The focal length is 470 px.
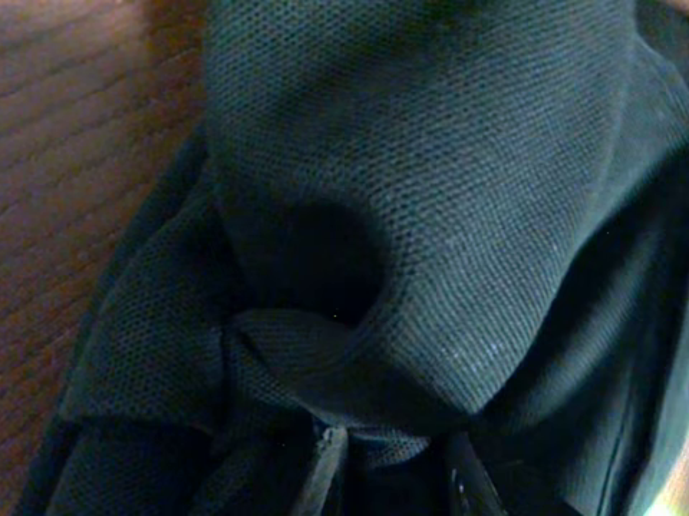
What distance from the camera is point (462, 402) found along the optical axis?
73mm

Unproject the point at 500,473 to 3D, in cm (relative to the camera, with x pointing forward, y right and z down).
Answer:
(6.3, 2.2, 3.0)

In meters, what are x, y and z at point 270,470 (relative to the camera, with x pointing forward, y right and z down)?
(0.065, -0.010, 0.029)

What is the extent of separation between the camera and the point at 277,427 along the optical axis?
80 millimetres

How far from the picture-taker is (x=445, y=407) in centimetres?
7.3

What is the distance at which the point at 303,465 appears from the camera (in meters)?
0.067

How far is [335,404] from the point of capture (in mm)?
74

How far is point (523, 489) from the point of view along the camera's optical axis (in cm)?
5.8

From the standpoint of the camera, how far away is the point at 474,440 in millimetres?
72

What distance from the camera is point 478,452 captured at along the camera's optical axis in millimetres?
68

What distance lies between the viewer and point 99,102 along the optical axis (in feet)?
0.309
